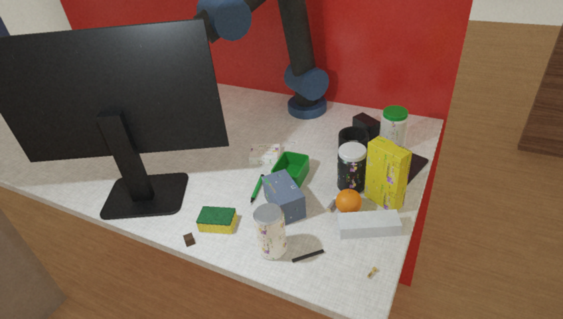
Figure out the depth difference between the surface at column 186, row 173 and the closer surface at column 227, row 232
Roughly is fine. Say it as you would aloud.
Eight inches
Estimate how far from the lens the box at column 264, row 154 is. Roughly is fine. Say it as you would aloud.
Forty-five inches
The surface at column 38, row 54 — depth? Roughly is fine. Say it as you would aloud.
Thirty-two inches
Estimate depth: the jar at column 394, row 124. Roughly is fine. Say it as you would aloud.
Forty-two inches
which is nearer, the surface at column 0, row 119 or the tray at column 293, row 165
The tray at column 293, row 165
depth of the surface at column 402, row 172
Roughly is fine. Say it as you would aloud.
Thirty-four inches
